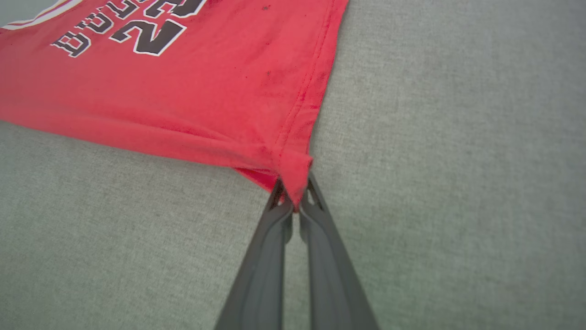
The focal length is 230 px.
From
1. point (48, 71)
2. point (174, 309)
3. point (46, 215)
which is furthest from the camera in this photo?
point (48, 71)

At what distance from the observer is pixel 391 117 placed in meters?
0.15

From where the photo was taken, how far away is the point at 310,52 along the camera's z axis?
175 mm

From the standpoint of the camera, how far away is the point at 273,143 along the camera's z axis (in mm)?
148

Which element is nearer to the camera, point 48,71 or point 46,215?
point 46,215

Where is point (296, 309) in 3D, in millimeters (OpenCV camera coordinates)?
(3, 80, 122)

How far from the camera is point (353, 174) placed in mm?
140

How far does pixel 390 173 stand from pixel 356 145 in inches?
1.07

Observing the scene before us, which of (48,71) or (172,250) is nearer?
(172,250)

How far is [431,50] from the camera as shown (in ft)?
0.56

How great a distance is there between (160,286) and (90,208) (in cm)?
8.4

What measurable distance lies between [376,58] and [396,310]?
0.17m

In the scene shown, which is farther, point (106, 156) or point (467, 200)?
point (106, 156)

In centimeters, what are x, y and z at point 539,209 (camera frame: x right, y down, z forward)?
(13.9, 2.6, 12.0)

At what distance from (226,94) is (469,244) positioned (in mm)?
184

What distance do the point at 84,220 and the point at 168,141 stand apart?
88 millimetres

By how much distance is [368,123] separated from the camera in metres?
0.15

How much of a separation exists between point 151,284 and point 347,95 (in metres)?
0.18

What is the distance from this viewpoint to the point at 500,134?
0.14 metres

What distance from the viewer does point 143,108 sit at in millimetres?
175

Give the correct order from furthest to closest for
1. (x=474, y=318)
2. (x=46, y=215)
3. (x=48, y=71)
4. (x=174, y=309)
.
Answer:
(x=48, y=71), (x=46, y=215), (x=174, y=309), (x=474, y=318)

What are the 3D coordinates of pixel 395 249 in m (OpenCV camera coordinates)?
(0.057, 0.048, 0.124)

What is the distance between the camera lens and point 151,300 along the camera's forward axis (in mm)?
136
